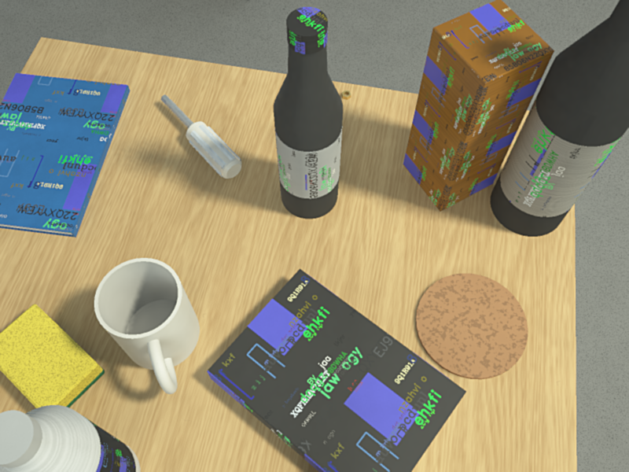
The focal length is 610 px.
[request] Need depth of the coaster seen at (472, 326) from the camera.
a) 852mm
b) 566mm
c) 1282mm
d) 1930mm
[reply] b)
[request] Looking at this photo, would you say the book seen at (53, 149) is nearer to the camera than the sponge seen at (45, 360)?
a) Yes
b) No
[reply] b)
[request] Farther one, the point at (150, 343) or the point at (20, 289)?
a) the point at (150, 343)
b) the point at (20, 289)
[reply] b)
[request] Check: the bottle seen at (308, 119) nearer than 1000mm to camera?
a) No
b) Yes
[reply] b)
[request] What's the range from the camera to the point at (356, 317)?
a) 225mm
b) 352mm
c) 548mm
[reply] c)
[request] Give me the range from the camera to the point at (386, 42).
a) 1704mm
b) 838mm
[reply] a)
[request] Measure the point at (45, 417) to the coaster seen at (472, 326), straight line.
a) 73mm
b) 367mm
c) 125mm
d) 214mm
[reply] b)
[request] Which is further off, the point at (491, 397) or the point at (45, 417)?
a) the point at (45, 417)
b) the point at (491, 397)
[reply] b)
